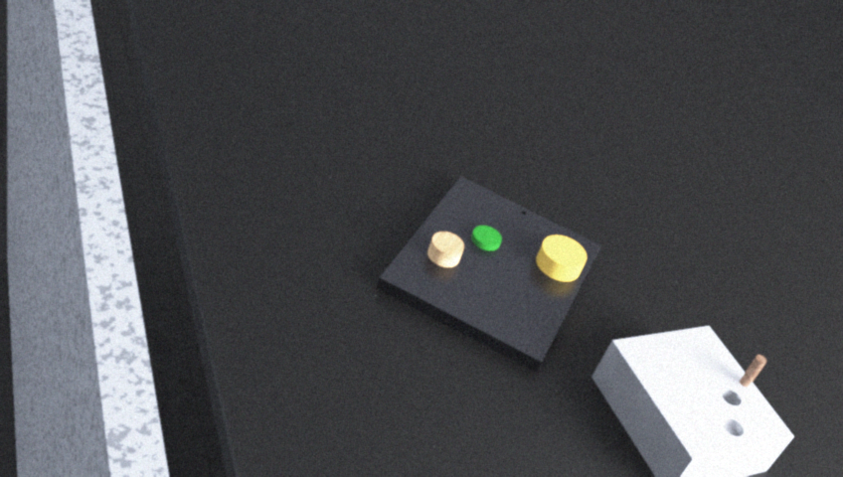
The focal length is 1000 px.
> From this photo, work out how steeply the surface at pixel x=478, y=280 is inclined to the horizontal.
0 degrees
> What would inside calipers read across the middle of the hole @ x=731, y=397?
0.7 inches
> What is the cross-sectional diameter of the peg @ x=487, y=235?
1.2 inches
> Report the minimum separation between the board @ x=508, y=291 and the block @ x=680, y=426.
1.8 inches
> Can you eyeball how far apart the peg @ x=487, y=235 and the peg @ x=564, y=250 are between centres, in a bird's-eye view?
3.0 inches
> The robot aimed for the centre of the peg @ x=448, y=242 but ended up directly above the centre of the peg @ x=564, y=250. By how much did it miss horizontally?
4.8 inches
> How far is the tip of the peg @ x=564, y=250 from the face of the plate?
0.8 inches
